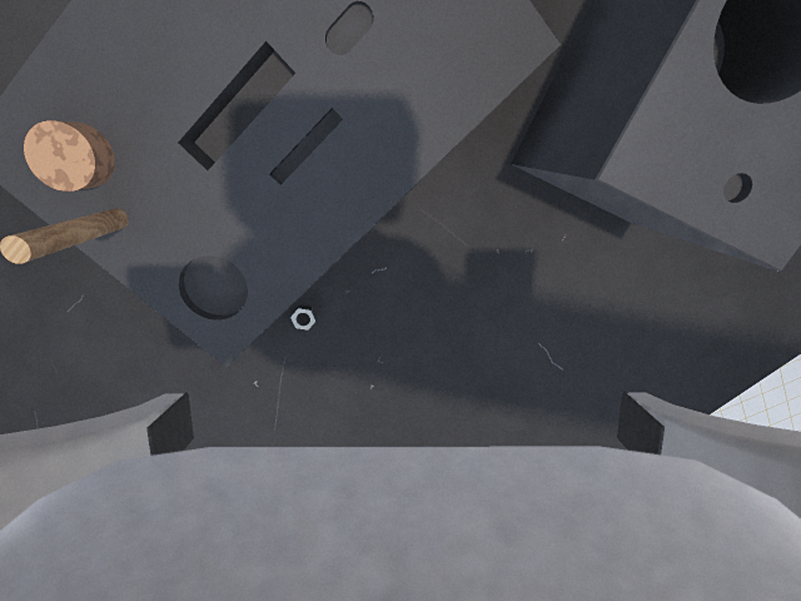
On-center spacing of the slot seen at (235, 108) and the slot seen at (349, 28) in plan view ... 44 millimetres
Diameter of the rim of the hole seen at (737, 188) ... 7 millimetres
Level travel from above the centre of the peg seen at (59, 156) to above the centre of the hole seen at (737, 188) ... 190 millimetres
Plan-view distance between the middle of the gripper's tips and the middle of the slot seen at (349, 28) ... 91 millimetres
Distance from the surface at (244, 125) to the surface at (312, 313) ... 80 millimetres
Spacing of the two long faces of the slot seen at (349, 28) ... 9 millimetres
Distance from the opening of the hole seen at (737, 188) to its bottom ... 3 millimetres
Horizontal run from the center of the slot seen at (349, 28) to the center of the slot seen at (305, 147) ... 39 millimetres
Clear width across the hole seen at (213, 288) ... 25 millimetres
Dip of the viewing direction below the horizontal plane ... 70 degrees
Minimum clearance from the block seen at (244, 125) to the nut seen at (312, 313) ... 6 millimetres
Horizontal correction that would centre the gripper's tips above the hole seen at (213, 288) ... 67 millimetres
